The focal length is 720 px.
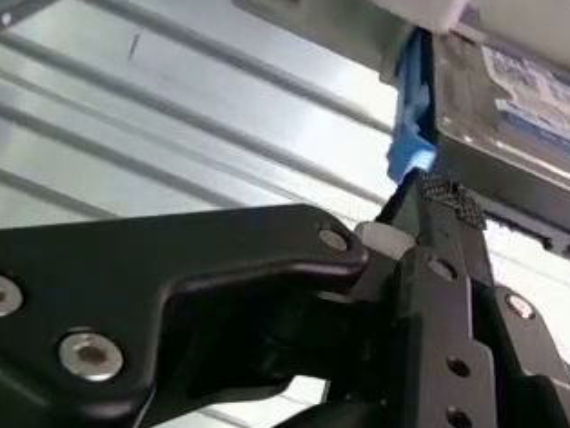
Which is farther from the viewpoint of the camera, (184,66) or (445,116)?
(184,66)

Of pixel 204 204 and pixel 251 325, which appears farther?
pixel 204 204

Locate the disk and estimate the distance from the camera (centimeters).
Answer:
(547,113), 25.4 centimeters

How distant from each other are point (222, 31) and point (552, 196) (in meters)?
0.207

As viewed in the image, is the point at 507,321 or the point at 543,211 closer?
the point at 507,321

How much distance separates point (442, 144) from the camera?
0.666 ft

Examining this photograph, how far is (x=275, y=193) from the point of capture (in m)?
0.401

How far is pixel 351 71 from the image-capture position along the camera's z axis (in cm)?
35.9

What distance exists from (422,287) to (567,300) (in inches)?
12.88

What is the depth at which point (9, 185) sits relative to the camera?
1.395 feet

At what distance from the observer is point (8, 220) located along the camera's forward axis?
1.433 ft

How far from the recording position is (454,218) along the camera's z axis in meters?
0.152

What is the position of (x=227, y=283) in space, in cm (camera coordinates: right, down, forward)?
(-0.7, 0.9, 9.8)

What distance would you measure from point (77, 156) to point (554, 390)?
350mm

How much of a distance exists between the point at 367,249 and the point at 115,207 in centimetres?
31.0

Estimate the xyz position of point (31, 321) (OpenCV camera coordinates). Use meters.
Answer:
(-0.026, 0.011, 0.077)

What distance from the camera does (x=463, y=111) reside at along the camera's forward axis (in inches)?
8.75

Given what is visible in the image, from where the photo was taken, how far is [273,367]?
0.111m
